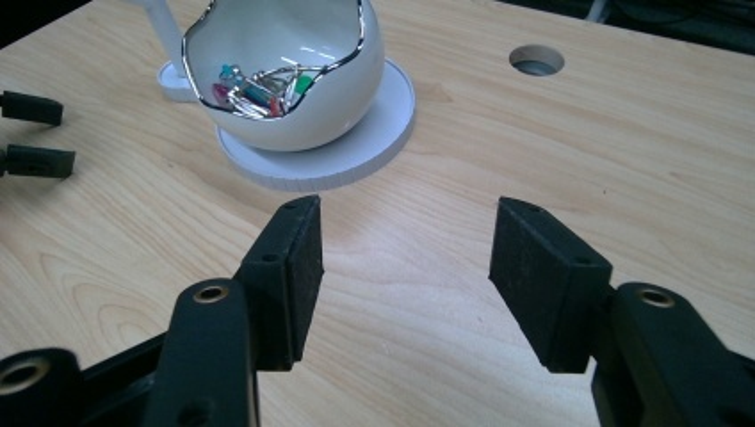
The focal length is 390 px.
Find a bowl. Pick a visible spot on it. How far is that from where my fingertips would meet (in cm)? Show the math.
Where the fingertips would meet: at (407, 235), depth: about 11.2 cm
Bowl: at (284, 57), depth: about 30.8 cm
Ahead = object depth - fingertip depth = 30.8 - 11.2 = 19.6 cm
Right of the fingertips: about -8.3 cm
Down from the fingertips: about -13.1 cm
Total distance = sqrt(ahead^2 + right^2 + down^2) = sqrt(19.6^2 + (-8.3)^2 + (-13.1)^2) = 25.0 cm
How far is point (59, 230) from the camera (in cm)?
29.1
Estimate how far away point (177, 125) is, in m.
0.348
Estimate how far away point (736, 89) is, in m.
0.318
